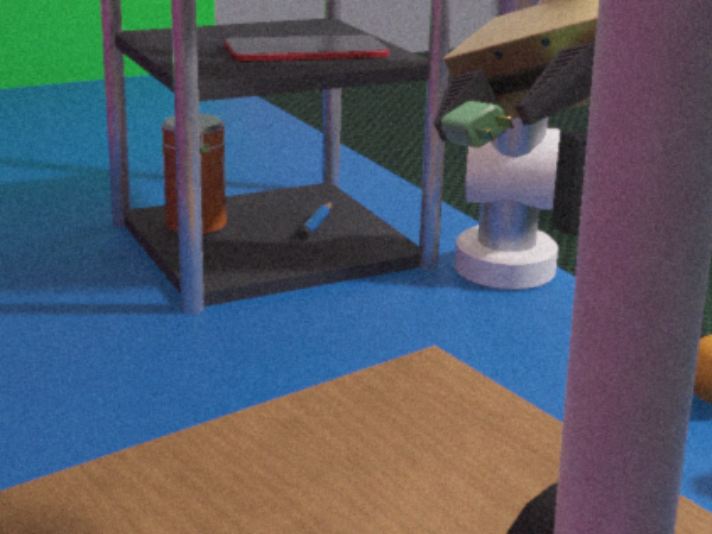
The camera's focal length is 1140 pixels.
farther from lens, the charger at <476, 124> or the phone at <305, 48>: The phone
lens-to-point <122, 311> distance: 110.2 centimeters
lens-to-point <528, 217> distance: 115.8 centimeters
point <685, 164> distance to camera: 40.4 centimeters
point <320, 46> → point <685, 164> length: 78.6 centimeters
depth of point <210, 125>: 120.2 centimeters
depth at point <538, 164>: 111.9 centimeters
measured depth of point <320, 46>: 115.2 centimeters
